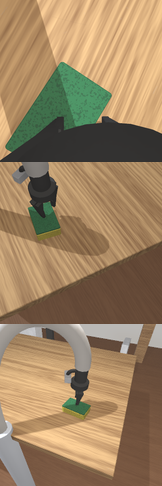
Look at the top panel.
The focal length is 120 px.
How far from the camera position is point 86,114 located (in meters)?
0.138

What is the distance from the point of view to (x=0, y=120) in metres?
0.153

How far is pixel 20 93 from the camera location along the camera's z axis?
15.8 centimetres

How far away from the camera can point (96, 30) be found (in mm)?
181

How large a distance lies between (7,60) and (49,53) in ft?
0.187

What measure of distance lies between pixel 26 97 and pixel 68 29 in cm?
11.4

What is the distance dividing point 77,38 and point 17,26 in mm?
85

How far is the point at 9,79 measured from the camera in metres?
0.156

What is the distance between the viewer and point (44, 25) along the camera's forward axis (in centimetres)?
16.6

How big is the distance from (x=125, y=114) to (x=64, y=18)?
0.556 feet

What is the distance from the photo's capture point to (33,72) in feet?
0.532

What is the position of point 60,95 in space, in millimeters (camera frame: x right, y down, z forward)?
(-23, 16, 133)

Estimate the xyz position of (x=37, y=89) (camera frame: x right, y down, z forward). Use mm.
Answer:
(-60, 12, 163)

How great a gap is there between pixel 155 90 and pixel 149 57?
54 mm

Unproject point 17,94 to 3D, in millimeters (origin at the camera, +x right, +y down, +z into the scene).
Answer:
(-87, 19, 157)

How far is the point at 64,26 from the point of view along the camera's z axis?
17.1cm

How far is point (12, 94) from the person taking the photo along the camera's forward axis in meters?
0.156
